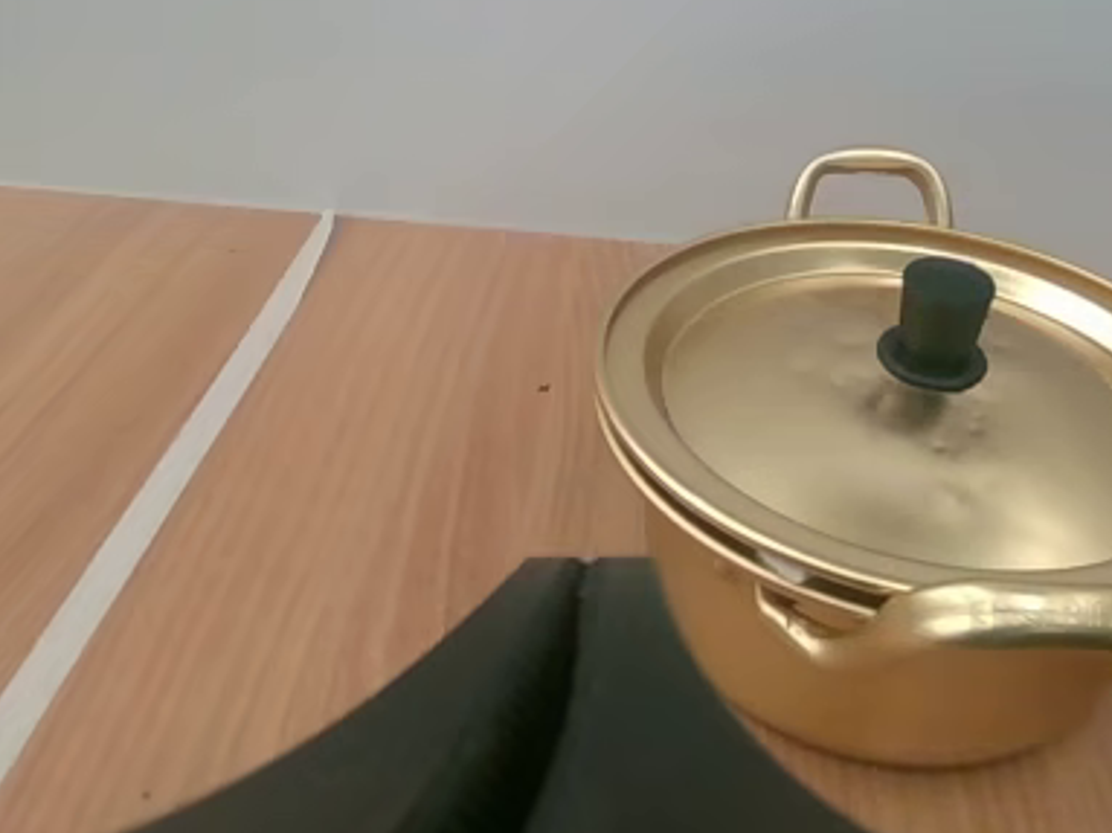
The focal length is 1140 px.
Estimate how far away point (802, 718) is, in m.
0.264
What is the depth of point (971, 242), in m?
0.352
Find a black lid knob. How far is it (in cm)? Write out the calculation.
Location: (933, 346)
Edge pixels: (928, 386), (943, 257)
Size in pixels = sqrt((943 - 928)^2 + (386 - 257)^2) = 130 px
Actual size: about 3.2 cm
Distance = focal length * actual size / size in pixels = 1140 * 3.2 / 130 = 28.1 cm
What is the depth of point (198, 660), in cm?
28.2
